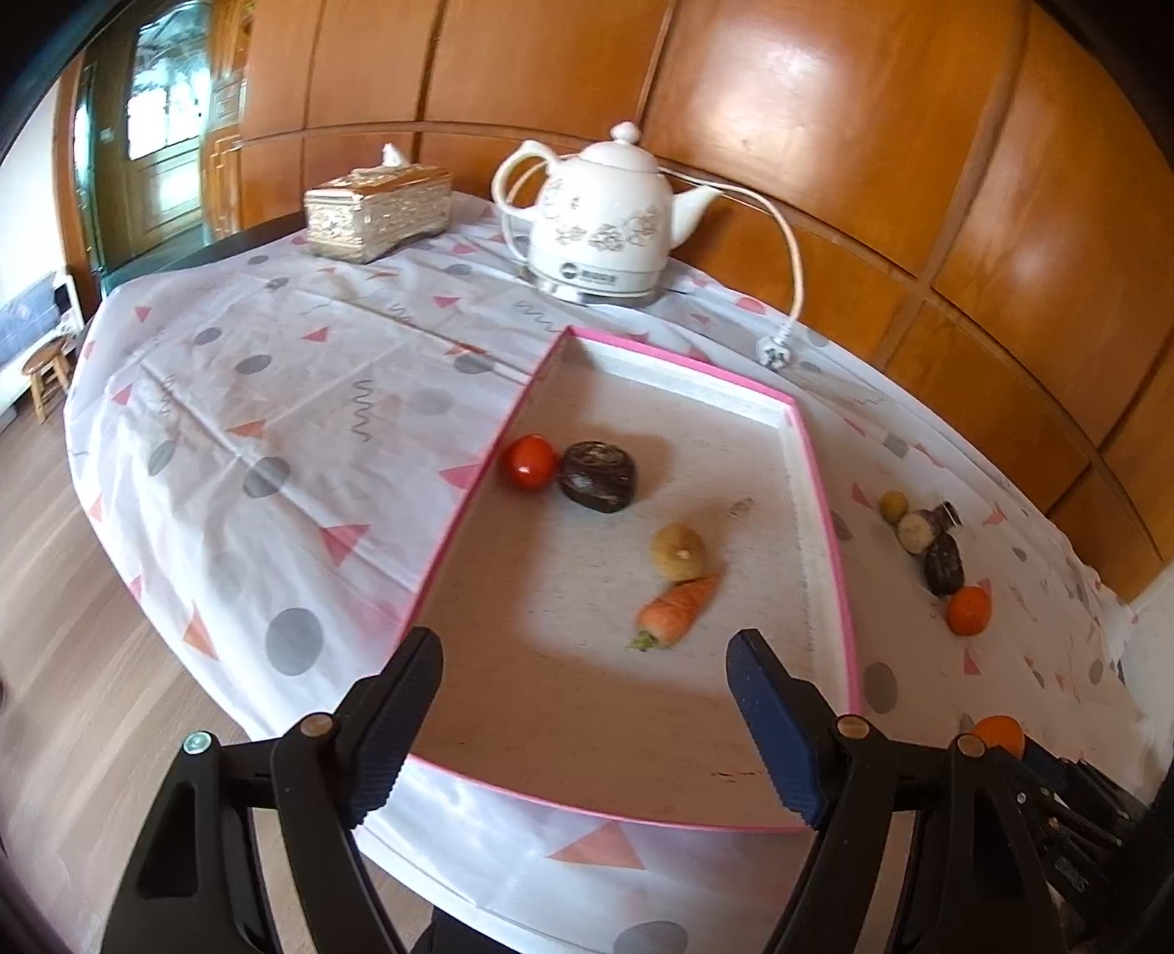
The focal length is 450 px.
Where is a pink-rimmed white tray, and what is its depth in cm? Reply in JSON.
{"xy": [548, 710], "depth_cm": 16.4}
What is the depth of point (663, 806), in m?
0.146
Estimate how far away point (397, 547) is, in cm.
20.0
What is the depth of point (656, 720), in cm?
17.0
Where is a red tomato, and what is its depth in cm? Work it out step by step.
Position in the image: (532, 461)
Endpoints: (508, 477), (552, 448)
Span in pixels = √((552 − 508)² + (477 − 448)²) = 53 px
True span ≈ 2.6 cm
Distance from the camera = focal length × true span ÷ span in pixels = 450 × 2.6 ÷ 53 = 22.1 cm
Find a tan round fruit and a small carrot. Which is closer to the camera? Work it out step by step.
Tan round fruit: at (679, 551), depth ≈ 20.5 cm
Small carrot: at (674, 610), depth ≈ 18.2 cm
Comparison: 18.2 < 20.5
Closer to the camera: small carrot
